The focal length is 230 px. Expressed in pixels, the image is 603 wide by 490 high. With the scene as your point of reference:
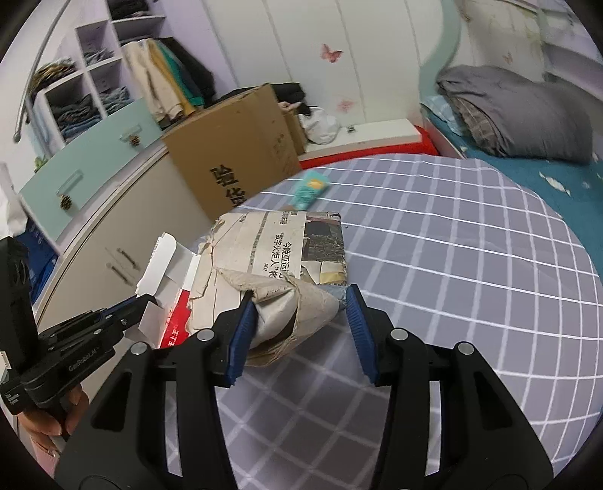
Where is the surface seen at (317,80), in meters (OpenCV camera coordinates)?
(0.093, -0.916, 1.189)

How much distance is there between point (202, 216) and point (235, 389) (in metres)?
1.065

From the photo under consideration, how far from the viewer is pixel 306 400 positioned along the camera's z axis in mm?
141

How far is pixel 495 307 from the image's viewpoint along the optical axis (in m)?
0.136

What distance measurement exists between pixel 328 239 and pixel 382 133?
119.5cm

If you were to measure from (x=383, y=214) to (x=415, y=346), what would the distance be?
209mm

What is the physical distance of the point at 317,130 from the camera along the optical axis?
120.4 centimetres

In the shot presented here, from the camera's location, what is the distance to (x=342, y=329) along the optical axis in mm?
178

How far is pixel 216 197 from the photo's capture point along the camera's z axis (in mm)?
1016

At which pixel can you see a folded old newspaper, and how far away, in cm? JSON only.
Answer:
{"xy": [279, 261], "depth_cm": 15.2}

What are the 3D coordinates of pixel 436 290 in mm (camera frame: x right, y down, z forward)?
(116, 50, 172)

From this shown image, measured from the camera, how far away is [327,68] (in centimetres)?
112.2

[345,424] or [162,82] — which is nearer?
[345,424]

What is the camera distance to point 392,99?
119.1cm

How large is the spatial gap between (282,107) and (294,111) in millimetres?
95

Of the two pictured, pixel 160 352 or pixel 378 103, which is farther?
pixel 378 103

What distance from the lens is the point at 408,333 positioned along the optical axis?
7.4 cm

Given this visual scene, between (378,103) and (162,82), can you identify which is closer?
(162,82)
